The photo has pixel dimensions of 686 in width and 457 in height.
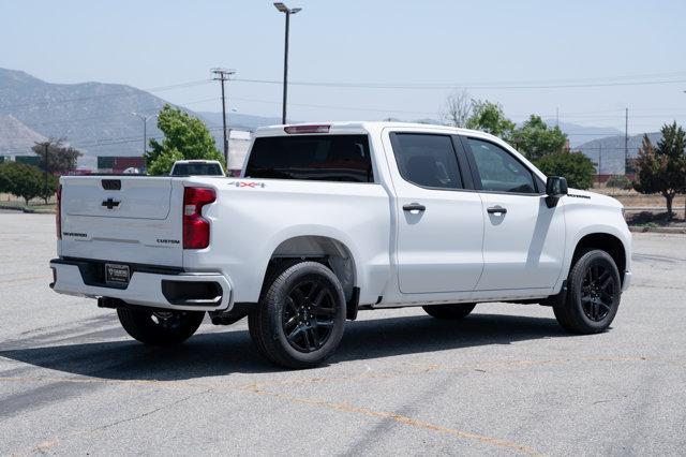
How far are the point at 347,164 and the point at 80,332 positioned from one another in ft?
10.8

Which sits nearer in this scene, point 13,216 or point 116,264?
point 116,264

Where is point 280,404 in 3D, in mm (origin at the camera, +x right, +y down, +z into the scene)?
(-414, 1164, 6906)

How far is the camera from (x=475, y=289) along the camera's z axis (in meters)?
9.52

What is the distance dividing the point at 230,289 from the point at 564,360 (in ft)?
9.86

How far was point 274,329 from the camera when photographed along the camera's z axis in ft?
26.0

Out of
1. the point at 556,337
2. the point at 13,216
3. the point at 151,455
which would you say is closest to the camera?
the point at 151,455

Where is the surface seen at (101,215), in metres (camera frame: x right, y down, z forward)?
(-1.91, -0.11, 8.25)

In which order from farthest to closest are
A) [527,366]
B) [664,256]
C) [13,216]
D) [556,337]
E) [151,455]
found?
1. [13,216]
2. [664,256]
3. [556,337]
4. [527,366]
5. [151,455]

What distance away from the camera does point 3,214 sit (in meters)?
54.3

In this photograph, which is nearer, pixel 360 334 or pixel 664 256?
pixel 360 334

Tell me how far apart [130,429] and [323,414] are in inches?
48.0

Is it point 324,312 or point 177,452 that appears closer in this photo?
point 177,452

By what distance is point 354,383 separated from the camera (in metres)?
7.71

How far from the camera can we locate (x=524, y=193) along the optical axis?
32.9 ft

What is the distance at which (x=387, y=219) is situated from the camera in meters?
8.75

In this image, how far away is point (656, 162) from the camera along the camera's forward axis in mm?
44781

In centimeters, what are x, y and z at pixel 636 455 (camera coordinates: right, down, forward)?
(162, 125, 577)

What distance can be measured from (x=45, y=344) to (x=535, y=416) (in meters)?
4.83

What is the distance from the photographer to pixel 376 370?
27.1 feet

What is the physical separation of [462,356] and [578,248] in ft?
7.67

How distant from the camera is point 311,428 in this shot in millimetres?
6250

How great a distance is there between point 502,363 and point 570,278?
2021mm
